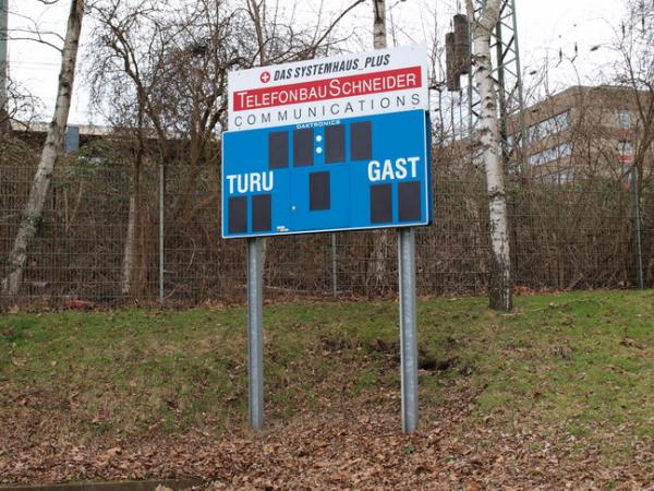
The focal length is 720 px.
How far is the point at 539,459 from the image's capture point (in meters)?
7.20

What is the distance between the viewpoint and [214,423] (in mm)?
10078

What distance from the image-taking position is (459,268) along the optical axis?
14.2 m

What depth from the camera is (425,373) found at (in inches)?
424

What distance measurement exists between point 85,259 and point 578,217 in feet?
32.7

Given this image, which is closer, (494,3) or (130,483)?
(130,483)

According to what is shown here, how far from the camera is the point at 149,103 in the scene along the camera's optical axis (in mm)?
16281

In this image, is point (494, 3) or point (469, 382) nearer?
point (469, 382)

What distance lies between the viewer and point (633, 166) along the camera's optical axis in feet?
52.2

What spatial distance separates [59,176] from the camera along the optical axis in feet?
44.3

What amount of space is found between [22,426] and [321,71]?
610 cm

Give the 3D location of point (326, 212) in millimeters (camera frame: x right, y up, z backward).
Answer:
(-7, 419, -9125)

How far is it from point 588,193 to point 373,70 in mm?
8017

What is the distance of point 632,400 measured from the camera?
326 inches

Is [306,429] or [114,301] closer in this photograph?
[306,429]

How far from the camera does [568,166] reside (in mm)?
17156

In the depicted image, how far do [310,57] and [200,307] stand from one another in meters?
6.55

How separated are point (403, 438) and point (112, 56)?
11.2 meters

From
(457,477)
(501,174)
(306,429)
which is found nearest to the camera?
(457,477)

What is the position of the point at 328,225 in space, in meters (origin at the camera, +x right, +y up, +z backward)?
(0.02, 0.25, -9.09)

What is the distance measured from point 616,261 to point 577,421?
8235 mm

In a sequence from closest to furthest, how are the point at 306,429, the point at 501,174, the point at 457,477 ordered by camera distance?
the point at 457,477, the point at 306,429, the point at 501,174

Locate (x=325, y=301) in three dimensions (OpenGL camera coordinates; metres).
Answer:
(-0.03, -1.07, -13.82)
